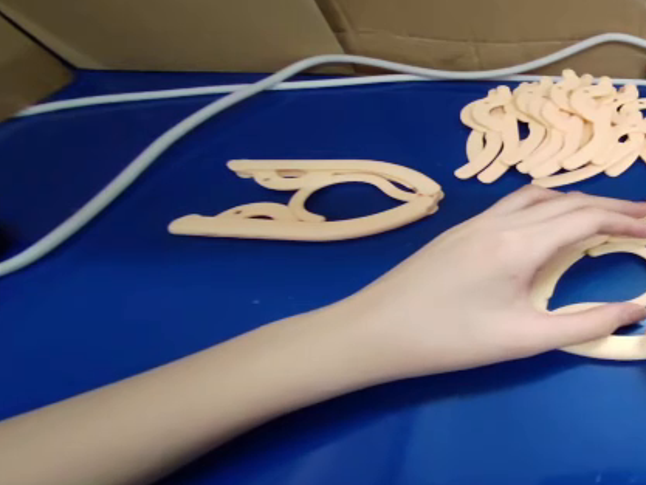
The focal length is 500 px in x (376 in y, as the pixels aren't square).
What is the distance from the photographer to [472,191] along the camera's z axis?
0.291 meters

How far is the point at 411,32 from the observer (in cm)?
38.7

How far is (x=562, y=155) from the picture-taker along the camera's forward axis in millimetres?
273

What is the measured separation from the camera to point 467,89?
36.5 centimetres

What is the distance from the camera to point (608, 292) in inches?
8.46

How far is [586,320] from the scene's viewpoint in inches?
7.31

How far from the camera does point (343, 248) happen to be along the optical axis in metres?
0.297
